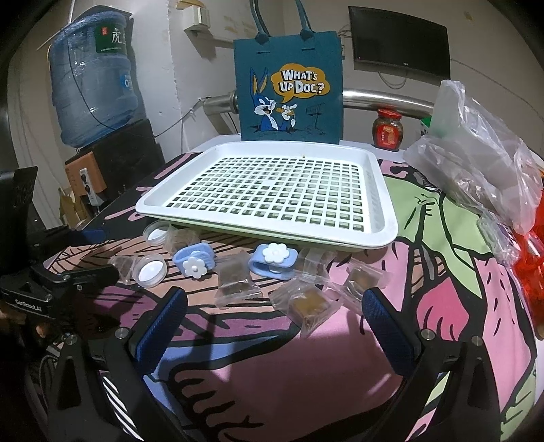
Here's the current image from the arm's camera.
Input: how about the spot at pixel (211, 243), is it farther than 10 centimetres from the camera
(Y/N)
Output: Y
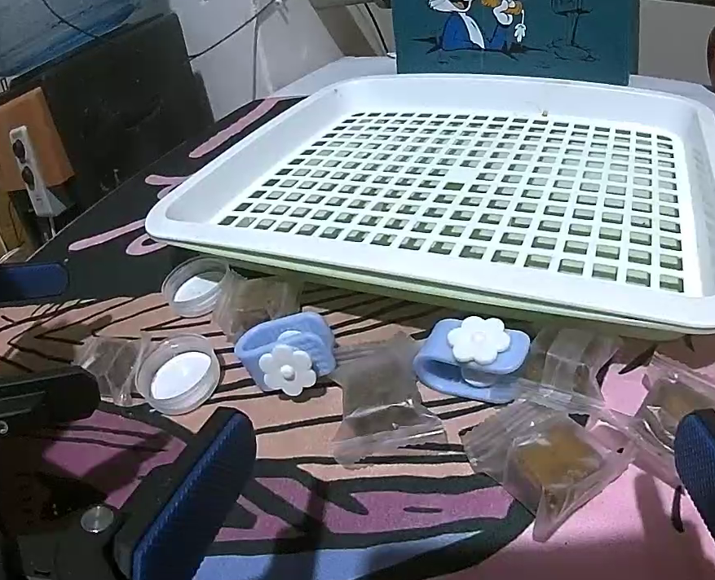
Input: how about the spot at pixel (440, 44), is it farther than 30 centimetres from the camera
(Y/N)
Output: Y
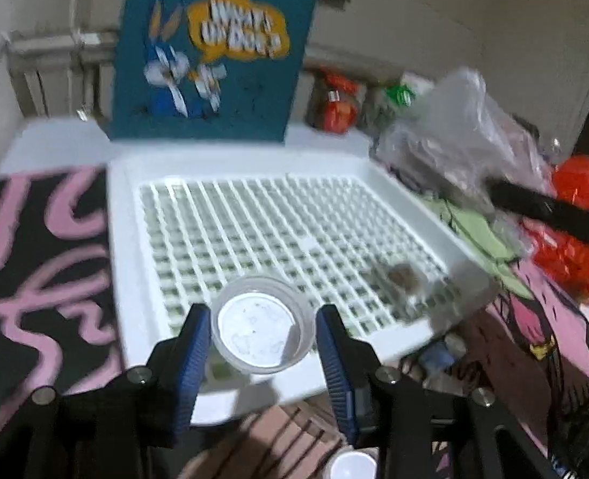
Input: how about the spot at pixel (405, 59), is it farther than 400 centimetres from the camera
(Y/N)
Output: N
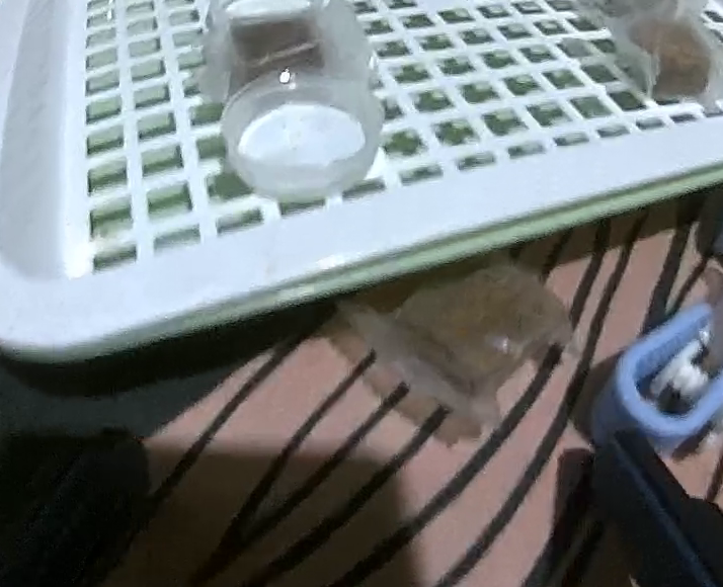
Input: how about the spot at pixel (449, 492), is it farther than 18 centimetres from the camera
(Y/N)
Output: N
